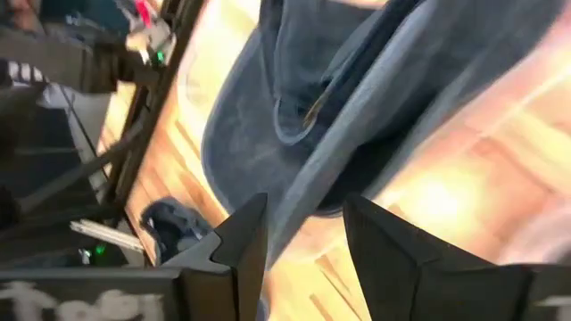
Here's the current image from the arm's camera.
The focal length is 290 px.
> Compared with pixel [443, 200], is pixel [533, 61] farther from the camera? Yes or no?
no
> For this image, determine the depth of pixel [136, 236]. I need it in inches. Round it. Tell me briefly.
26 inches or so.
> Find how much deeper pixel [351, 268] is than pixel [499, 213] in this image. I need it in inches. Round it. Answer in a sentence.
It's 4 inches deeper.
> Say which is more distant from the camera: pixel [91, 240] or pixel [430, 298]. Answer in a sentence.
Pixel [91, 240] is deeper.
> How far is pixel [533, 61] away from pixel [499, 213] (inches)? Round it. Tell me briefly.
Around 5 inches.
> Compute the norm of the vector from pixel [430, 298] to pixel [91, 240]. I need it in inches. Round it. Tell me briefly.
Approximately 31 inches.
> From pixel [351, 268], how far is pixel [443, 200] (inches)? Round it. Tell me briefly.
Roughly 5 inches in a straight line.
